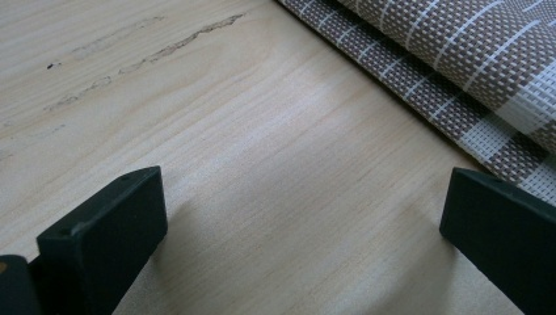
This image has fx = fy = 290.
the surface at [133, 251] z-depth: 7.0 centimeters.
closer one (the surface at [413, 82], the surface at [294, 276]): The surface at [294, 276].
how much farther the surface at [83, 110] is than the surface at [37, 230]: 2.2 centimeters.
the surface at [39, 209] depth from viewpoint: 10.0 centimeters.
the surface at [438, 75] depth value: 10.9 centimeters.
